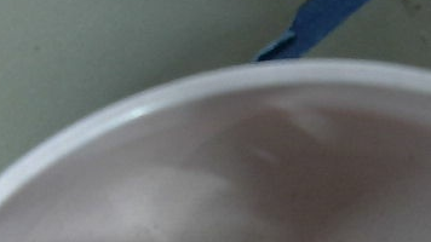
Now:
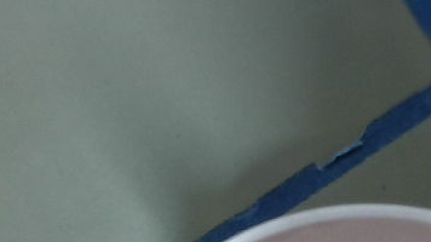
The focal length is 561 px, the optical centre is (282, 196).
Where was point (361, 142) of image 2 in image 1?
[292, 32]
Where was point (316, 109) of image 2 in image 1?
out of view
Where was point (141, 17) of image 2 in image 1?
out of view
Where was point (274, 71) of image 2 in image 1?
out of view
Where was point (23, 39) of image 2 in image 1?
out of view
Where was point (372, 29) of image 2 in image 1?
out of view
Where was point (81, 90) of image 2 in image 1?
out of view
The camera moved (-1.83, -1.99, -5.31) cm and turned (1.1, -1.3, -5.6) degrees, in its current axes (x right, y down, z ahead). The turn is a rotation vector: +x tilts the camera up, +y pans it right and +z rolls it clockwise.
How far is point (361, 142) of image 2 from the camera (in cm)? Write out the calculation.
Match in image 1: (292, 32)
Lens distortion: small
Without the rotation = (292, 32) rotated by (-1.1, 1.3, 5.6) degrees = (320, 46)
Shift in y = 46 − 142 = -96 px
Pixels from centre = 46 − 196 = -150 px
Depth = (focal length × move down − pixels from centre × move ahead) / shift = (561 × (-1.99) − (-150) × (-5.31)) / (-96) = (-1116.39 − 796.5) / (-96) = -1912.89 / (-96) = 19.9 cm
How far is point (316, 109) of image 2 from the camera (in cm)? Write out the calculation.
Match in image 1: out of view, so can't triangulate
Depth by eye ≈ 19.9 cm
